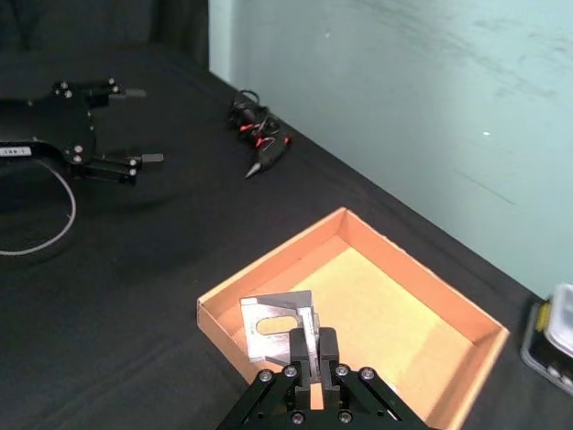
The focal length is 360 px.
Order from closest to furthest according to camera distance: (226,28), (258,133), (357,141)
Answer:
1. (258,133)
2. (357,141)
3. (226,28)

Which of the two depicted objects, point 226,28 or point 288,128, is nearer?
point 288,128

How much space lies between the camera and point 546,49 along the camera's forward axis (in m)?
0.546

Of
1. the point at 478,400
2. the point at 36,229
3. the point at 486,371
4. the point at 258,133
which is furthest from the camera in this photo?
the point at 258,133

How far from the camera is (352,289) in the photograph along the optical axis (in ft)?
1.242

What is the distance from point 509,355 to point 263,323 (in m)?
0.251

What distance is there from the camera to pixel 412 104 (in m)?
0.728

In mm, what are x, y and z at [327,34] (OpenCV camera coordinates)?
(92, -405, 804)

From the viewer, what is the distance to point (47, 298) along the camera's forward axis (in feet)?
1.001

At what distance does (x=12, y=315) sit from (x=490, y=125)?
0.724 m

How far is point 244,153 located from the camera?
1.707 ft

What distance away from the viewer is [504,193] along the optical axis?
66.8 cm

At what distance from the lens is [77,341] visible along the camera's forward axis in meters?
0.285

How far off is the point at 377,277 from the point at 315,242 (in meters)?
0.078

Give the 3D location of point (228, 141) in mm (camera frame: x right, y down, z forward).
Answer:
(-85, -109, 534)

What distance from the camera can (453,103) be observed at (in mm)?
670

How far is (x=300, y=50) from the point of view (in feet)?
2.875

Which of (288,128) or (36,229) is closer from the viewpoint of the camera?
(36,229)

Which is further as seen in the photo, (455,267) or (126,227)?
(455,267)

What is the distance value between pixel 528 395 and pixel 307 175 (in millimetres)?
346

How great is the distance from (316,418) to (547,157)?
67.0cm

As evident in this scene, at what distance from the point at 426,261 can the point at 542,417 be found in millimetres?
179

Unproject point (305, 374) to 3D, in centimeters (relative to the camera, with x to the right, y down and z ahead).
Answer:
(0.7, 6.1, 13.7)
